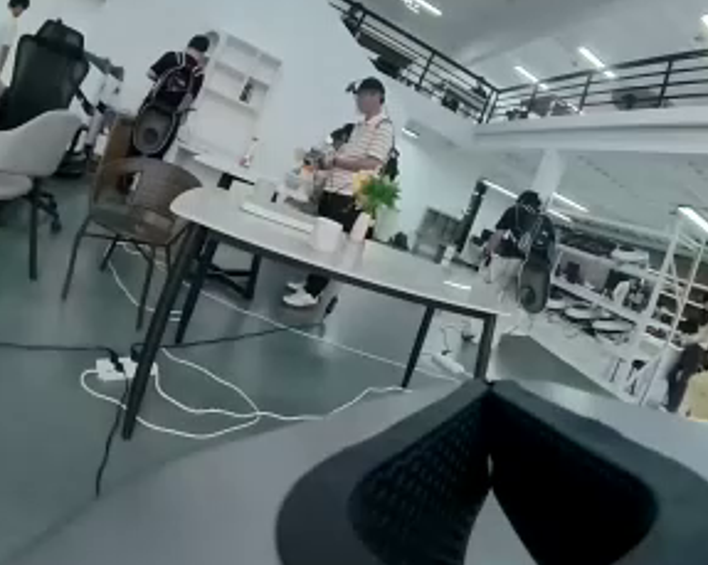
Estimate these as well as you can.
Query: As seen in the photo, which lies farther from the camera: the point at <617, 346> or the point at <208, 314>?
Result: My answer is the point at <617, 346>.
Query: As seen in the photo, which lies farther from the camera: the point at <282, 146> or the point at <625, 329>?
Result: My answer is the point at <282, 146>.
Query: As seen in the photo, which lies farther from the camera: the point at <339, 94> or the point at <230, 351>?
Result: My answer is the point at <339, 94>.
Query: What's the depth of the point at <654, 302> in this frame, in cm?
Result: Close to 259 centimeters.
Query: What's the straight distance from the point at <625, 329> over to the point at <654, 302>, in cm?
Result: Roughly 51 centimeters.
